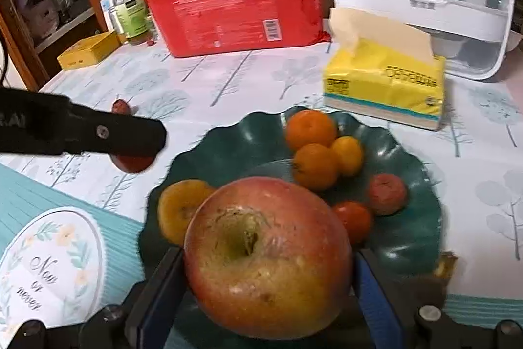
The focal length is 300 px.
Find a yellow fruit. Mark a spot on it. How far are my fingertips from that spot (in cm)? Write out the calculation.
Where the fingertips would meet: at (272, 256), depth ≈ 12.9 cm
Yellow fruit: at (181, 209), depth ≈ 21.1 cm
Ahead = object depth - fingertip depth = 21.1 - 12.9 = 8.2 cm
Right of the fingertips ≈ -6.6 cm
Down from the fingertips ≈ -1.1 cm
Straight-line distance = √(ahead² + right² + down²) = √(8.2² + (-6.6)² + (-1.1)²) = 10.6 cm
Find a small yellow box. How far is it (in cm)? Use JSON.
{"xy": [88, 52], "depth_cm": 60.0}
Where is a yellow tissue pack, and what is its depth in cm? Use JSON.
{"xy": [386, 81], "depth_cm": 27.9}
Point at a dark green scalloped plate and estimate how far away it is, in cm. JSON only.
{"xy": [415, 238], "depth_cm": 19.9}
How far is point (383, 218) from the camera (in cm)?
22.4
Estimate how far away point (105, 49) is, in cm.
63.4
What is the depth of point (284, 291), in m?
0.085
